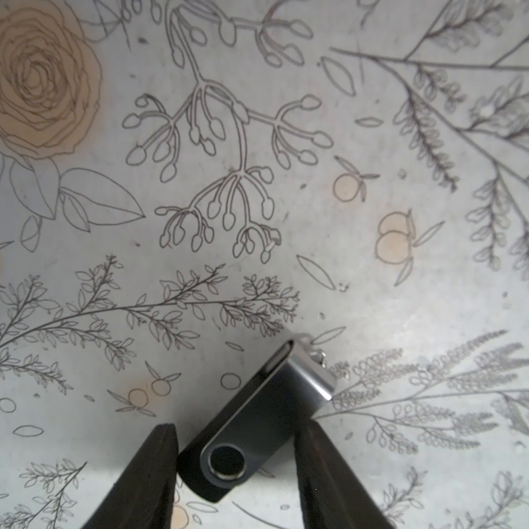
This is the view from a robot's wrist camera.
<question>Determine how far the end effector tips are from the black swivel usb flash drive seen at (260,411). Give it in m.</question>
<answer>about 0.018 metres</answer>
